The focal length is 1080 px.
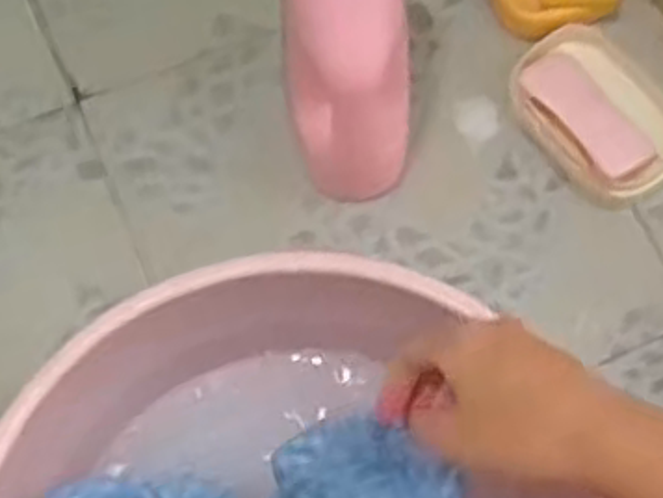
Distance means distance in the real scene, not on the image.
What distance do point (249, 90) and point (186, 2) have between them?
0.246 ft

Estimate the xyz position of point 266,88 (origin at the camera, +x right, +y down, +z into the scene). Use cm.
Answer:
(-4.1, -10.6, 73.0)

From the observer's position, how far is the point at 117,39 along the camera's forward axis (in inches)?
29.07

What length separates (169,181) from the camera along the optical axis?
70.6 cm

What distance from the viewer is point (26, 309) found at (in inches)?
26.69

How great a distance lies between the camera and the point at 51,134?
718 millimetres

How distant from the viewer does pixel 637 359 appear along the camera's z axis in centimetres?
64.8

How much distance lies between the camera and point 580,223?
690 millimetres

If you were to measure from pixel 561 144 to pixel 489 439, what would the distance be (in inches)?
12.28

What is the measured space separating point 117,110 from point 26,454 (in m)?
0.271

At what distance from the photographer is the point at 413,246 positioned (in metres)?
0.685

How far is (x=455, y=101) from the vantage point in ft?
2.344

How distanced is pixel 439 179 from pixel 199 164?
15.5 cm

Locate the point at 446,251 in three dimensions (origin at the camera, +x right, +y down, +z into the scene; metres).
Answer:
(0.075, 0.002, 0.686)

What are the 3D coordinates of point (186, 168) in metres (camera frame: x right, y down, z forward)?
(-0.092, -0.051, 0.710)

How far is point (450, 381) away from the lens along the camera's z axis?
0.446 metres
